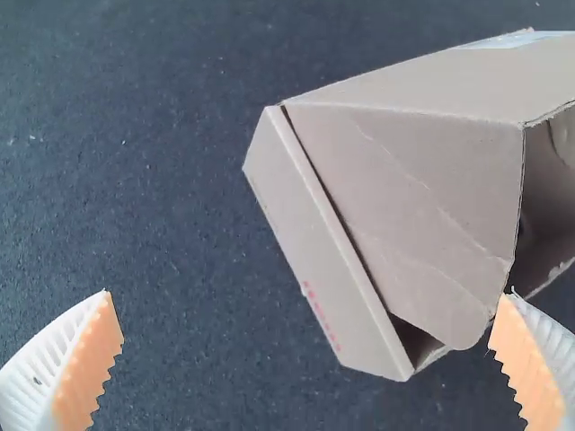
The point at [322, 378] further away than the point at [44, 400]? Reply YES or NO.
YES
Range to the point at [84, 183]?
25.9 centimeters
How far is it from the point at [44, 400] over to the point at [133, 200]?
19.3 centimeters
